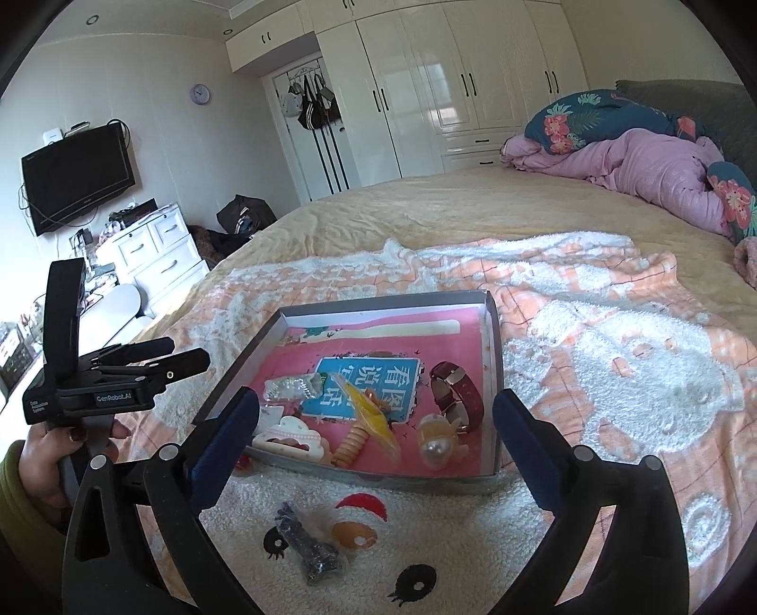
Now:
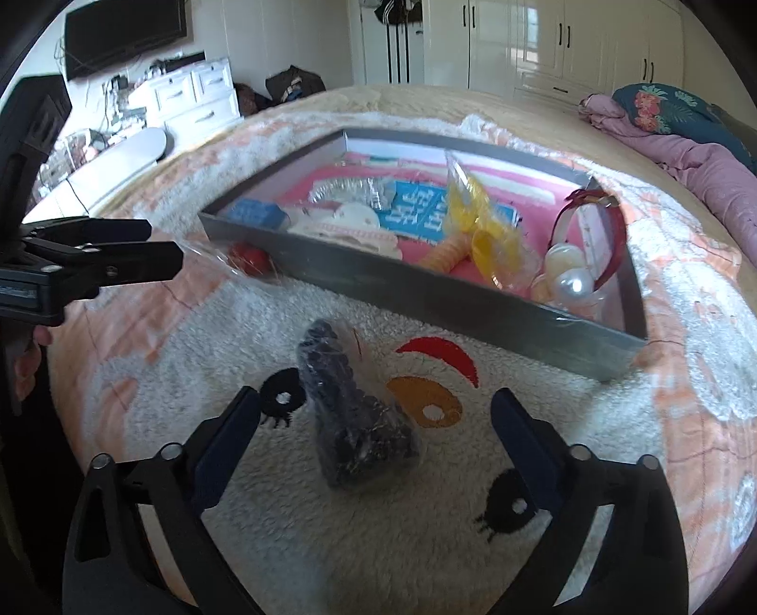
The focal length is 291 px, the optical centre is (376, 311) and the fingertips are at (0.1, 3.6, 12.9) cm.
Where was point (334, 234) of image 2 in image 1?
[282, 439]
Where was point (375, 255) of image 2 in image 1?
[308, 459]
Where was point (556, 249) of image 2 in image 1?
[426, 421]
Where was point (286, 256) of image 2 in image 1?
[258, 456]
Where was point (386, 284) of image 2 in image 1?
[321, 470]
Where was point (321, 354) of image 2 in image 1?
[286, 523]
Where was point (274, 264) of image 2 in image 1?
[253, 460]
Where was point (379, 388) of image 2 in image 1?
[320, 535]
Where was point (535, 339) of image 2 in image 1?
[417, 488]
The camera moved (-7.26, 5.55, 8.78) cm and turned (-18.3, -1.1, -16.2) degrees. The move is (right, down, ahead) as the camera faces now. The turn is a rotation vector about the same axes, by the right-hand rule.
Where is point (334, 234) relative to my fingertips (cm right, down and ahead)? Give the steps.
Match in image 1: (282, 439)
Lens distortion: too large to triangulate
Depth ≈ 17.0 cm
Right of the camera = (x - centre x) × depth / focal length = (334 - 376) × 17.0 / 291 = -2.5 cm
Down from the camera = (y - centre y) × depth / focal length = (234 - 311) × 17.0 / 291 = -4.5 cm
From the fingertips = (right, down, depth) - fingertips = (-2.5, -4.5, 17.0) - (0.1, 3.6, 12.9) = (-2.6, -8.1, 4.1) cm
Between the fingers? no
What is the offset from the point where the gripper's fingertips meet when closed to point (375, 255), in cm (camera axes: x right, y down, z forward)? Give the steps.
Match in image 1: (308, 459)
Lens distortion: too large to triangulate
Depth ≈ 13.6 cm
Right of the camera = (x - centre x) × depth / focal length = (375 - 376) × 13.6 / 291 = 0.0 cm
Down from the camera = (y - centre y) × depth / focal length = (255 - 311) × 13.6 / 291 = -2.6 cm
From the fingertips = (right, down, depth) - fingertips = (0.0, -2.6, 13.6) - (0.1, 3.6, 12.9) = (-0.1, -6.2, 0.7) cm
Between the fingers? no
